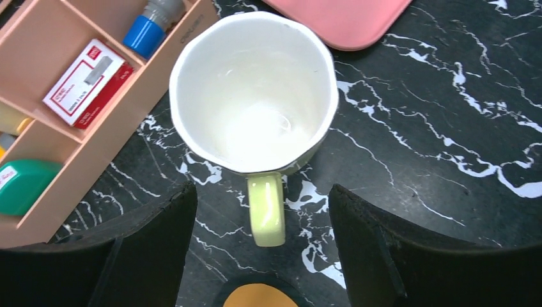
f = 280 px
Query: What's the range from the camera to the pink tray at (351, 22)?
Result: It's 9.8 inches away.
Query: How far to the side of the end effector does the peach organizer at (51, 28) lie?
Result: For the peach organizer at (51, 28): 6.2 inches left.
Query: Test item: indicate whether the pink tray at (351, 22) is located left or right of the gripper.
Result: I'd say right.
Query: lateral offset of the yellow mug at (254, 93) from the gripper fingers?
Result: Roughly 0.2 inches left.
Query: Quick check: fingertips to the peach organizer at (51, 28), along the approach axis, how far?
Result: It's 4.8 inches.
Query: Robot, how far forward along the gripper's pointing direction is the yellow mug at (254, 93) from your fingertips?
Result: 2.6 inches more.
